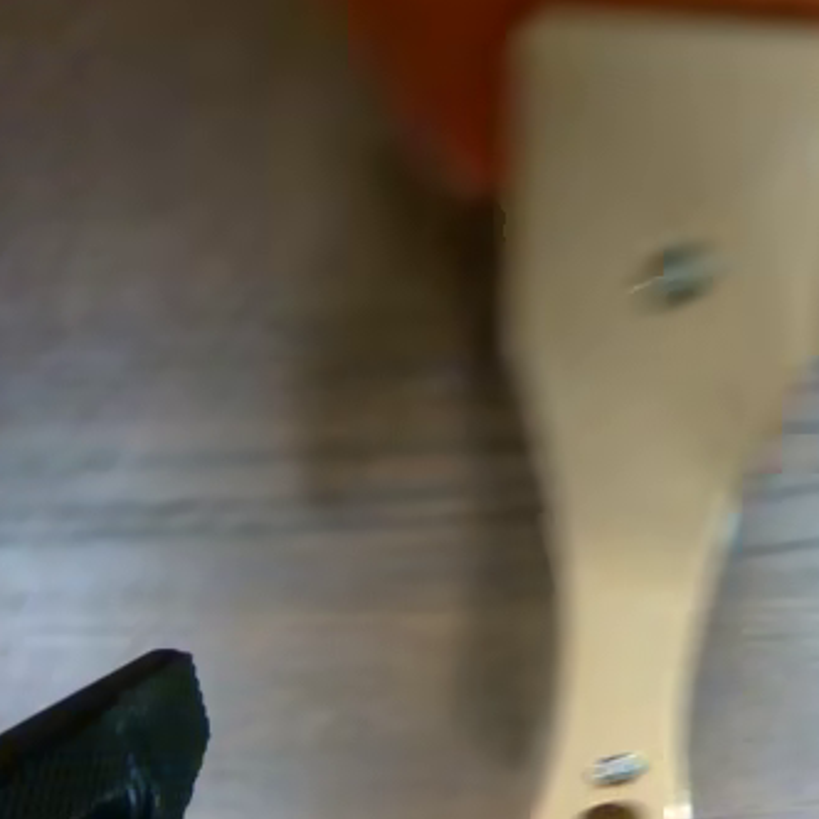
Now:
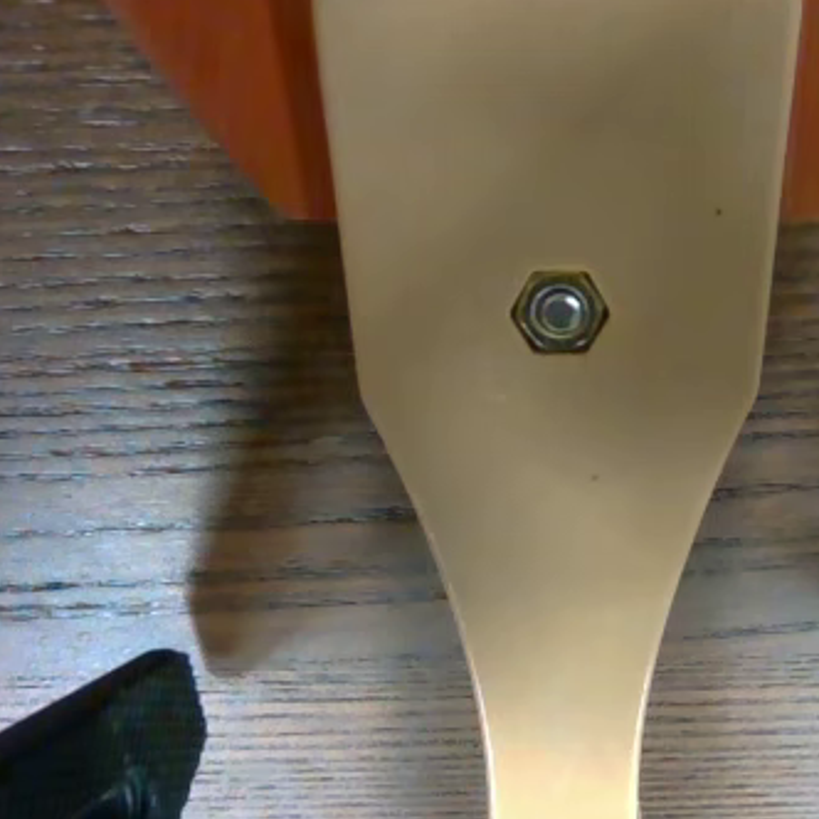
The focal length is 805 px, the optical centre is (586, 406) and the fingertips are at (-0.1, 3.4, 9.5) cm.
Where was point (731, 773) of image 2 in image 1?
[744, 673]
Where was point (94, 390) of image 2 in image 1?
[203, 327]
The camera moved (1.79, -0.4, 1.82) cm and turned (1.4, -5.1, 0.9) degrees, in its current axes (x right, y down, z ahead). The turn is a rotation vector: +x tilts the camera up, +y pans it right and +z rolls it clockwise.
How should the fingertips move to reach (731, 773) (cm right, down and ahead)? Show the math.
Same point in image 1: (744, 673)
Lens distortion: small
Corrected for the turn = (744, 673) rotated by (-1.4, 5.1, -0.9) degrees = (826, 698)
Shift in x = 826 - 731 = 95 px
Pixels from centre = 826 - 586 = 240 px
Depth = (focal length * move right - pixels from centre * move ahead) / shift = (805 * 1.79 - 240 * 1.82) / 95 = (1440.95 - 436.8) / 95 = 1004.15 / 95 = 10.6 cm
Right of the camera = (x - centre x) * depth / focal length = (731 - 586) * 10.6 / 805 = 1.9 cm
Down from the camera = (y - centre y) * depth / focal length = (773 - 406) * 10.6 / 805 = 4.8 cm
Offset = (right, down, depth) - fingertips = (1.9, 4.8, 10.6) - (-0.1, 3.4, 9.5) = (2.0, 1.4, 1.1) cm
Between the fingers? maybe
